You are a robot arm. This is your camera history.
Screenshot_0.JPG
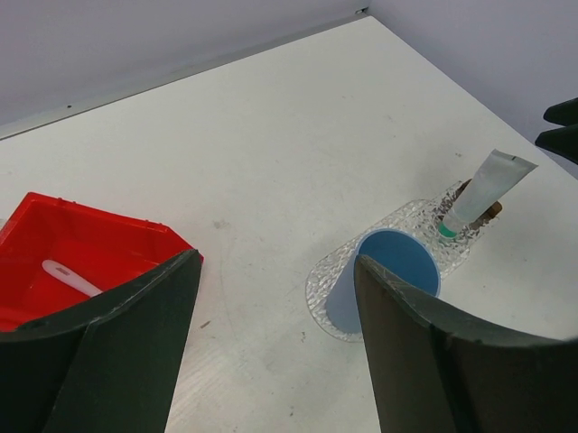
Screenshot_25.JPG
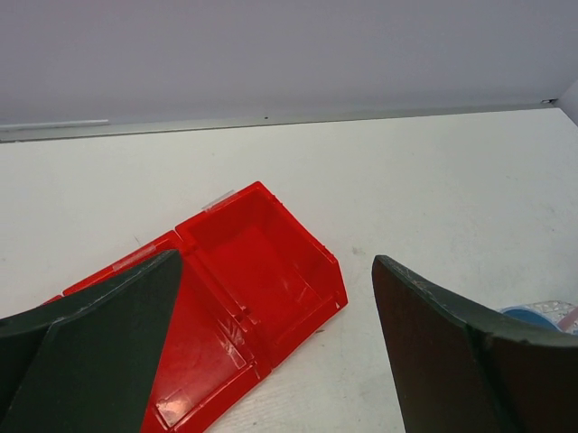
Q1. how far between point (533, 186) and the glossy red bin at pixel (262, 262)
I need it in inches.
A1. 20.5

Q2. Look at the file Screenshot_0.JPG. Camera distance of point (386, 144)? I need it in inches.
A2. 24.0

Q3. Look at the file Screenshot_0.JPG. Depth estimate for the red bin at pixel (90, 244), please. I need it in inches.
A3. 15.8

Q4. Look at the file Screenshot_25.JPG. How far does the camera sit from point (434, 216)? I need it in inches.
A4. 22.0

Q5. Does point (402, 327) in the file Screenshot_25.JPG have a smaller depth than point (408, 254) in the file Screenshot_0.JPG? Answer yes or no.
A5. Yes

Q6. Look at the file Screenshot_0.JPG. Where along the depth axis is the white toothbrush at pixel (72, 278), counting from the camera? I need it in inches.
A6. 14.5

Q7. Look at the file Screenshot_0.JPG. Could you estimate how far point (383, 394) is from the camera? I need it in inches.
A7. 4.1

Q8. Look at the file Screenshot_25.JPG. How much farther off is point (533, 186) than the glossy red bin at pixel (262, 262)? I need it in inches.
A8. 6.8

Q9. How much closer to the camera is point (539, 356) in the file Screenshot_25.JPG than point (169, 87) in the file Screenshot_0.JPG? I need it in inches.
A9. 20.3

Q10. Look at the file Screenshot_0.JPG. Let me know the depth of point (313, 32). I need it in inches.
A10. 29.6

